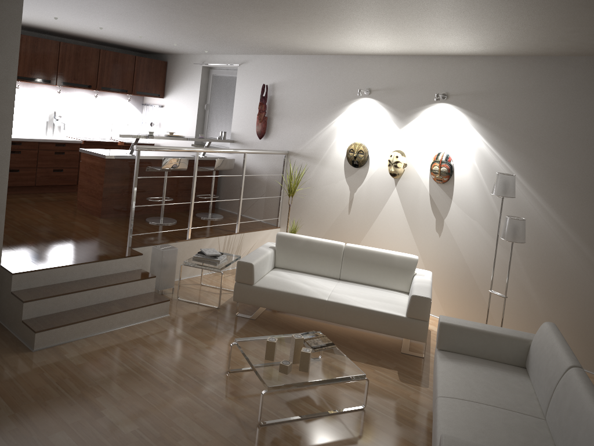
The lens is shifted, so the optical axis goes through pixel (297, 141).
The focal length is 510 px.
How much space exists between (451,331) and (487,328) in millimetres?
259

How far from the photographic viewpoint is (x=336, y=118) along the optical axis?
639cm

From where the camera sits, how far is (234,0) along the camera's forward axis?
3.94 meters

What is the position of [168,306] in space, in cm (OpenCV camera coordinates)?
(-119, 153, 471)

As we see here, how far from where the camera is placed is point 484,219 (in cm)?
515

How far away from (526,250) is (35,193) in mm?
6485

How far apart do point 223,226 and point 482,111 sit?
3472 mm

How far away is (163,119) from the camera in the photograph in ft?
28.8

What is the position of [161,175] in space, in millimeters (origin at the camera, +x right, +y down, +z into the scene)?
(-1842, 462, 6908)

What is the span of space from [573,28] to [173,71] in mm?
6491

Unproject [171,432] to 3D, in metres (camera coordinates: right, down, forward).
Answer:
(-0.75, 1.74, 3.04)

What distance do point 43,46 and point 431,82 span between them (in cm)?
535

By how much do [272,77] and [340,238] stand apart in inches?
95.6

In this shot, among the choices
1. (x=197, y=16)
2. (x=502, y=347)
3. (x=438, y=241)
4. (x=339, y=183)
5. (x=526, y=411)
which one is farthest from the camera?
(x=339, y=183)

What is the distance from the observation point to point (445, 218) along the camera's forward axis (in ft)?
17.8

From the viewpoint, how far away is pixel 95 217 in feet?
20.7

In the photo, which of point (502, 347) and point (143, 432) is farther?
point (502, 347)

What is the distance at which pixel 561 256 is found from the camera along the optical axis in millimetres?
4684

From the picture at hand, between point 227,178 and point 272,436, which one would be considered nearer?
point 272,436

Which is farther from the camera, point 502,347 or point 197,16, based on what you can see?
point 197,16

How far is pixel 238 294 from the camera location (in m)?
4.73

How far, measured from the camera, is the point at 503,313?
444 centimetres

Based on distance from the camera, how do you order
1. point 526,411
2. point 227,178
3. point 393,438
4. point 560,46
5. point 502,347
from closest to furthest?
point 526,411 → point 393,438 → point 502,347 → point 560,46 → point 227,178
